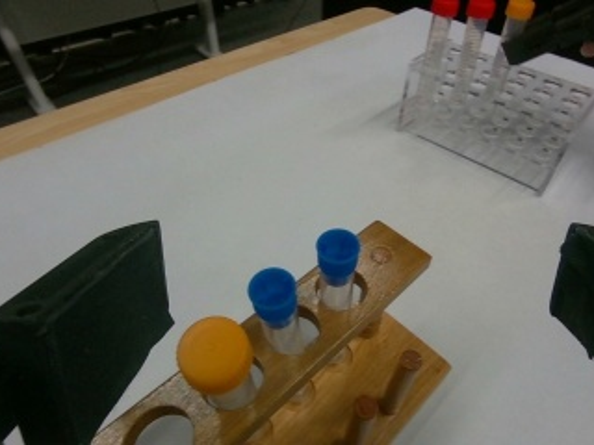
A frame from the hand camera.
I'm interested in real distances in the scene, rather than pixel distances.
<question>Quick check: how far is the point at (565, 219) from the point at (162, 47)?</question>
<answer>~2.067 m</answer>
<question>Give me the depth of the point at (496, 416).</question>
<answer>~0.219 m</answer>
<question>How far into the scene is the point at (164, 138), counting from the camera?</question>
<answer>~0.411 m</answer>
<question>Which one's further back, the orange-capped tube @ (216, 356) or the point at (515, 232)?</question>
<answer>The point at (515, 232)</answer>
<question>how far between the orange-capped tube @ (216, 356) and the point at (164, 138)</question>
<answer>~0.338 m</answer>
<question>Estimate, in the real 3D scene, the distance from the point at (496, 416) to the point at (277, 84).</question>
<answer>~0.409 m</answer>
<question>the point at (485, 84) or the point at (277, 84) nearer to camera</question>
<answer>The point at (485, 84)</answer>
